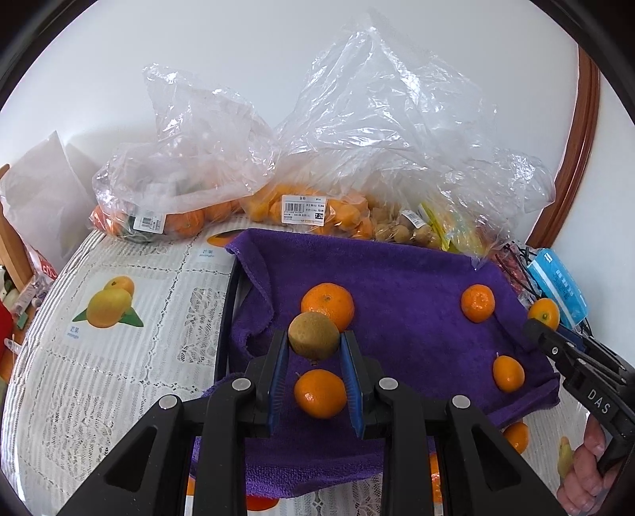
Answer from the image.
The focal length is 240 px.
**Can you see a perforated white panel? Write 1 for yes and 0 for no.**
0

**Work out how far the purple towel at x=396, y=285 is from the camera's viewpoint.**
Approx. 10.3 in.

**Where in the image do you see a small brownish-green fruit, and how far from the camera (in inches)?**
x=313, y=335, 4.4 in

